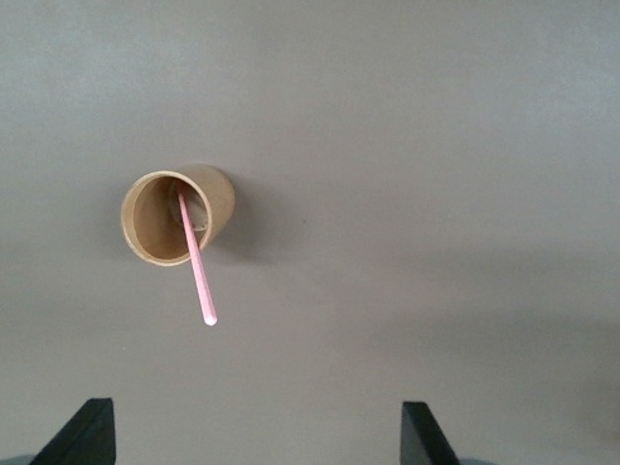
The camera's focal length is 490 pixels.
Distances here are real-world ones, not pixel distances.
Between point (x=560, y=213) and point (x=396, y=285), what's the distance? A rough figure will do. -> 19cm
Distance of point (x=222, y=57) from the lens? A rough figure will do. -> 51cm
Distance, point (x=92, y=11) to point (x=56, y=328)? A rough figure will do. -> 36cm
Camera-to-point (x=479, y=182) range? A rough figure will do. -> 53cm
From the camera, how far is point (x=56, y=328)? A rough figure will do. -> 57cm
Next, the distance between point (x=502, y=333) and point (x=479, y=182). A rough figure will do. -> 18cm
